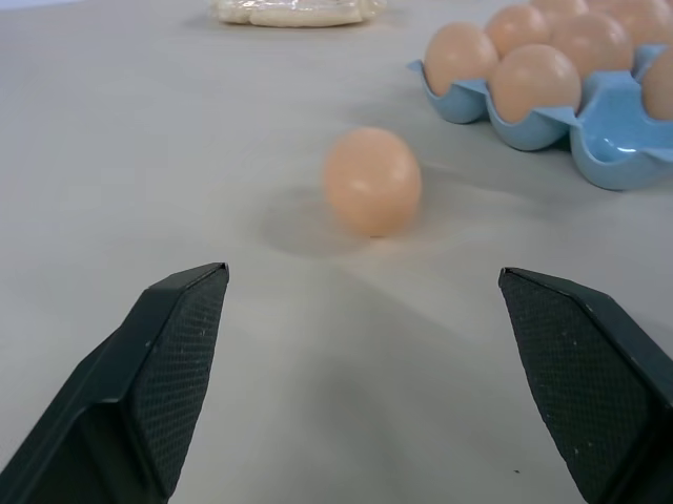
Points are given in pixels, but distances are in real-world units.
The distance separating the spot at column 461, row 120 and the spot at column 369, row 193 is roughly 12 cm.
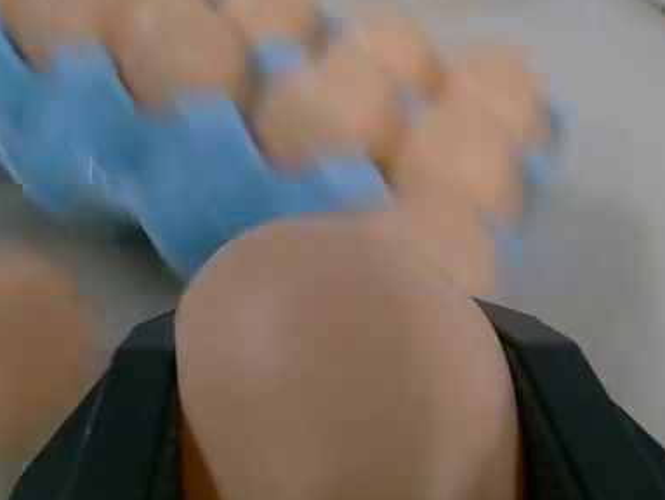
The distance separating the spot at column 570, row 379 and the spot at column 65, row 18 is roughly 21 cm.
